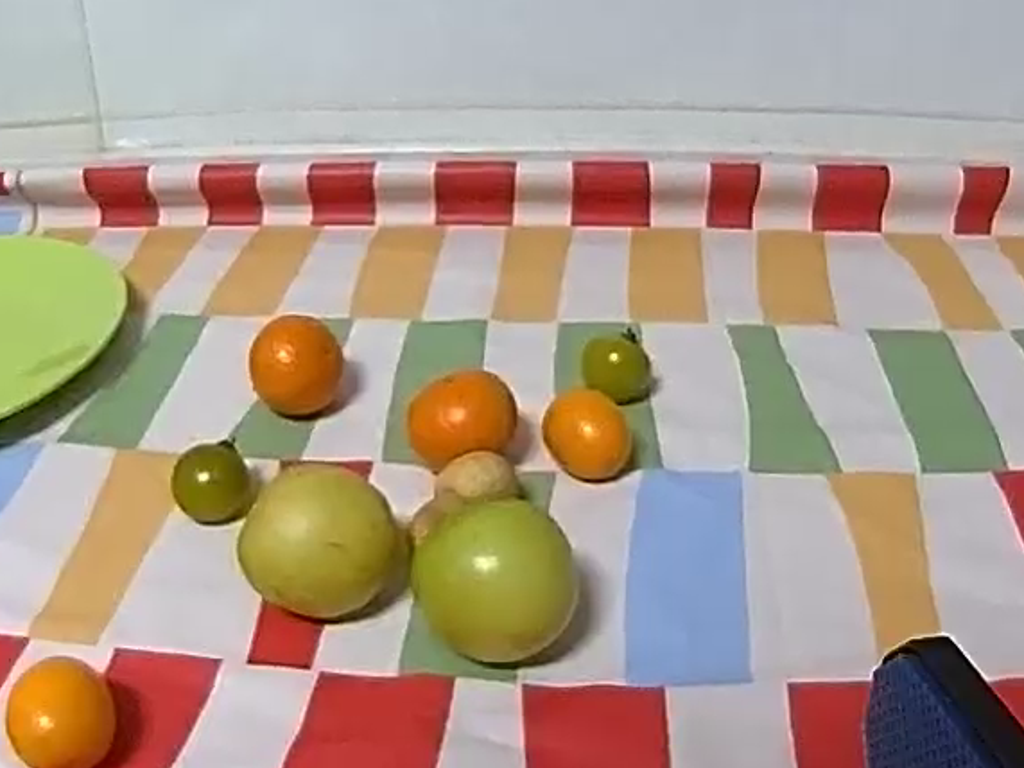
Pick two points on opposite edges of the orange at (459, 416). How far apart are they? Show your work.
Actual size: about 4.1 cm
Edge pixels: (405, 427), (515, 406)
Size in pixels = sqrt((515 - 405)^2 + (427 - 406)^2) = 112 px
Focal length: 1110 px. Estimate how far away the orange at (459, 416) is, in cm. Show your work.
Depth = focal length * actual size / size in pixels = 1110 * 4.1 / 112 = 40.6 cm
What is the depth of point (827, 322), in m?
0.50
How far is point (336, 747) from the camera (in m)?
0.30
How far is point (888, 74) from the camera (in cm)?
56.7
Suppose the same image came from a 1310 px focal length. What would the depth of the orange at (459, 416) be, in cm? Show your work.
Depth = focal length * actual size / size in pixels = 1310 * 4.1 / 112 = 48.0 cm
